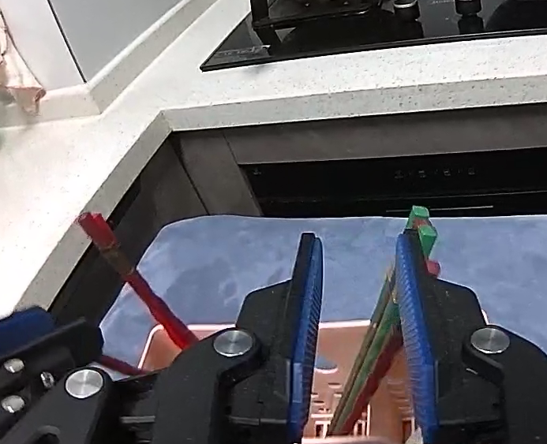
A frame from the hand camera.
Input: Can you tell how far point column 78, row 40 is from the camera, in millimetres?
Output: about 722 millimetres
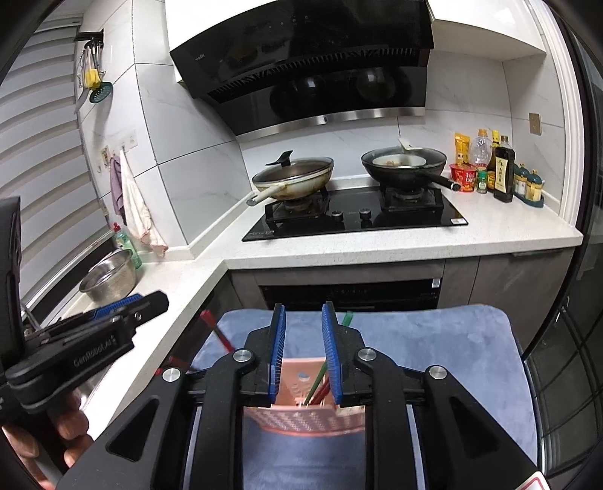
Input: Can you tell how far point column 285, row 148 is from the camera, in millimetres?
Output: about 1073 millimetres
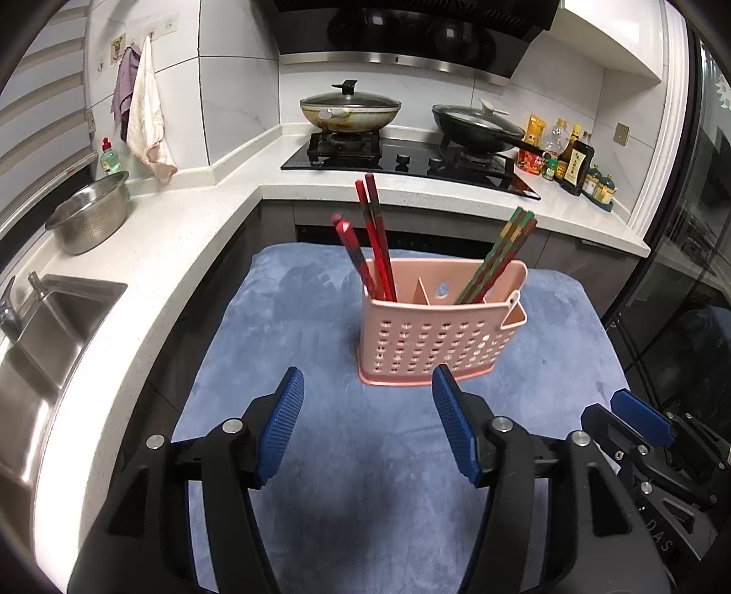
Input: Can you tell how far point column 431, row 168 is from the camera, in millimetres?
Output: about 736 millimetres
